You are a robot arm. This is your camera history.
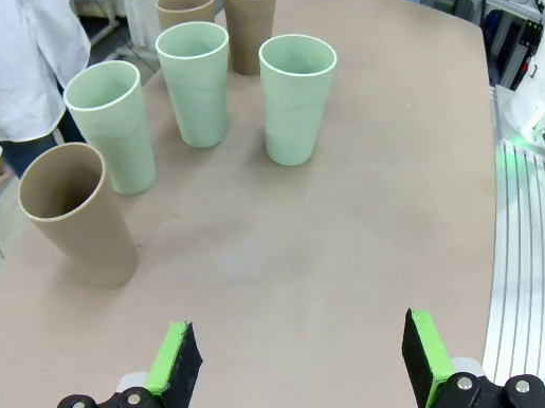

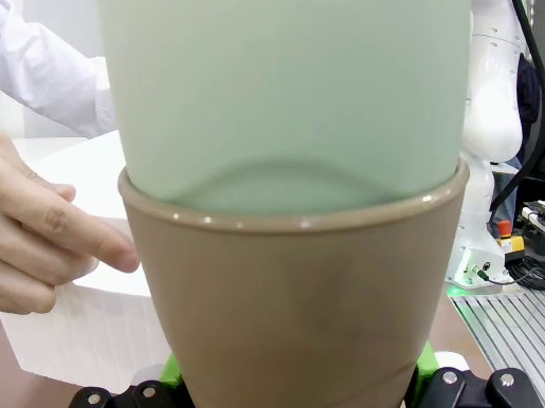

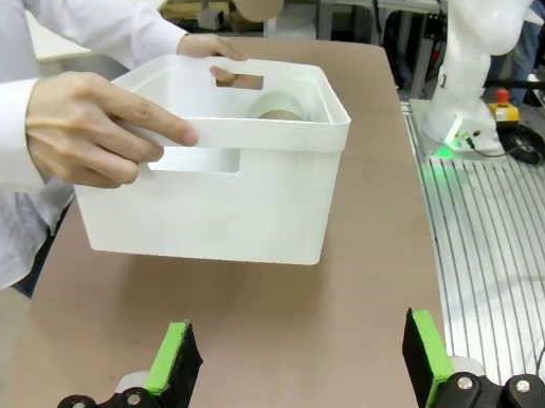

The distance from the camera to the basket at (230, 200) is 33.5 centimetres.
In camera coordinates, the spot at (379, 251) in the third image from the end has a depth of 45.9 centimetres.
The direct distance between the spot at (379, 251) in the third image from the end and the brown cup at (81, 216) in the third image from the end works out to 33.8 centimetres.
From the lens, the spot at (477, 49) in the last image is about 73.1 centimetres away.
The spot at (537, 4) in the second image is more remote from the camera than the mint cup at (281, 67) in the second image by 298.1 centimetres.
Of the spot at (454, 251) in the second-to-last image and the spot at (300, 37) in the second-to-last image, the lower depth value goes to the spot at (300, 37) in the second-to-last image.
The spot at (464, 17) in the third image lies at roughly 68.1 centimetres from the camera.
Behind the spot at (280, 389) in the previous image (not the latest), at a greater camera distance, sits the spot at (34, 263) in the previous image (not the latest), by 8.9 centimetres.
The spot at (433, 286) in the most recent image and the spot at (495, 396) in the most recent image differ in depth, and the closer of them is the spot at (495, 396) in the most recent image.
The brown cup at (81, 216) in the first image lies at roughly 28.9 centimetres from the camera.
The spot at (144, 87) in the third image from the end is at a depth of 63.0 centimetres.
